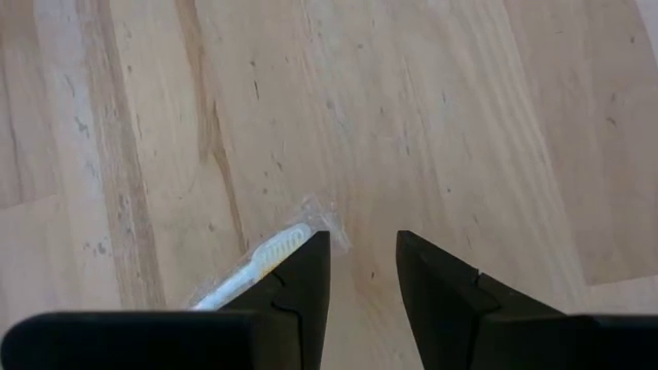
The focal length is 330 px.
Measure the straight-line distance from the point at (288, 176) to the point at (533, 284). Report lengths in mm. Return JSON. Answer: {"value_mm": 114}
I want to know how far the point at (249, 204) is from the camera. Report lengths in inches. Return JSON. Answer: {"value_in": 6.2}
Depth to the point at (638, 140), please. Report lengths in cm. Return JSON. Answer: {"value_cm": 13.2}
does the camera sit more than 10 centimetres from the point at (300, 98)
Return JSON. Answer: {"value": true}
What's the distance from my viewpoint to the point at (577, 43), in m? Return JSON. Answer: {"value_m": 0.138}
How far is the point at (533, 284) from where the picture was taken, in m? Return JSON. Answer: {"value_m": 0.136}
